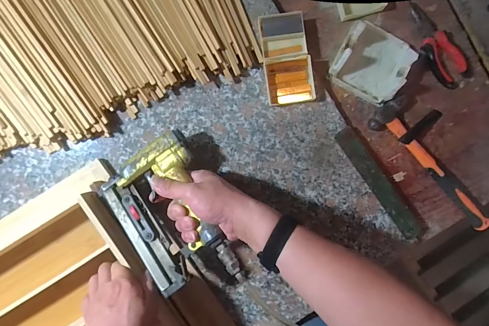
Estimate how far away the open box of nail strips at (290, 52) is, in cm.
45.5
